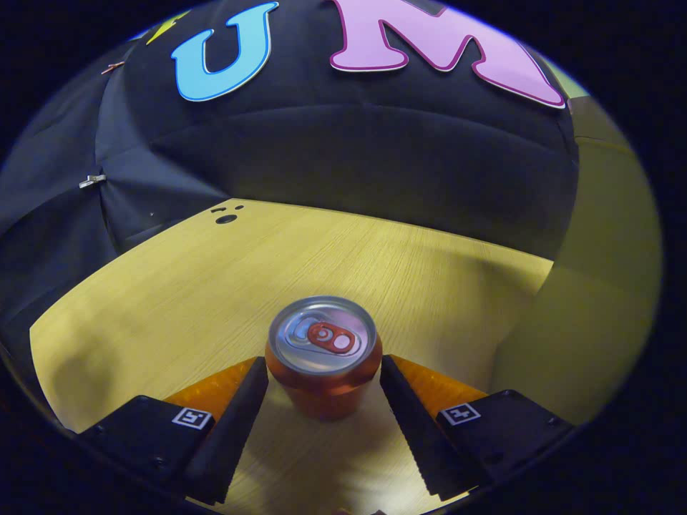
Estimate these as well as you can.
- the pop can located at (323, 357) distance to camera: 9.4 cm.
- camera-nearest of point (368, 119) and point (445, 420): Point (445, 420).
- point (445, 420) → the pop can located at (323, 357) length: 6.3 cm.
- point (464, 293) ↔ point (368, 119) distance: 31.5 cm.
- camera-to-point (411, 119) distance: 26.7 cm.
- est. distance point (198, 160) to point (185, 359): 56.3 cm.
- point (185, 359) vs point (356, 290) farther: Point (356, 290).
